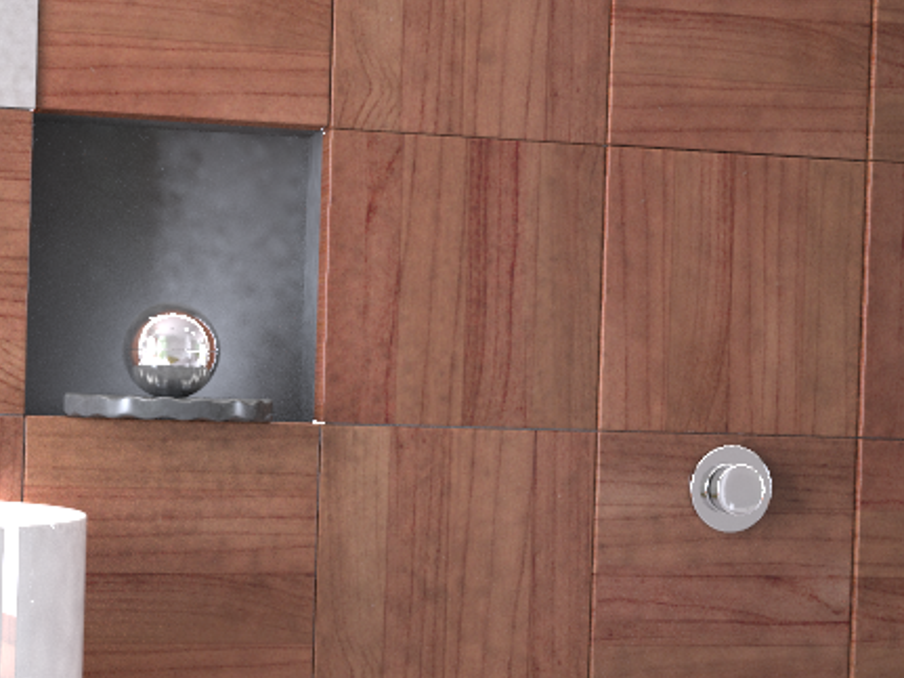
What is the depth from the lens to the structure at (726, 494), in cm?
208.9
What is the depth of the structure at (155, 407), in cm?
197.3
